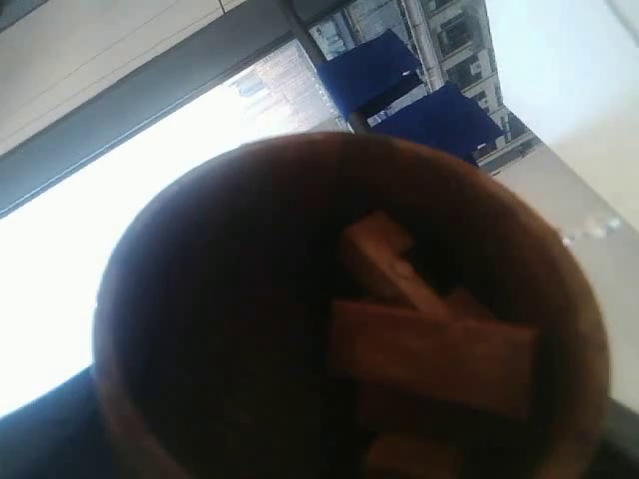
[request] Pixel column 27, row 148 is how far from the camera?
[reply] about 1.91 meters
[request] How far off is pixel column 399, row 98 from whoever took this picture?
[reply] about 1.45 meters
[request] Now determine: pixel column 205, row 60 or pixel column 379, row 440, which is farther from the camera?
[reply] pixel column 205, row 60
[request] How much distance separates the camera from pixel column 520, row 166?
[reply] about 0.62 meters
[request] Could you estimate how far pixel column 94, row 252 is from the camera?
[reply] about 2.10 meters
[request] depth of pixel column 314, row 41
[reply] about 1.74 meters
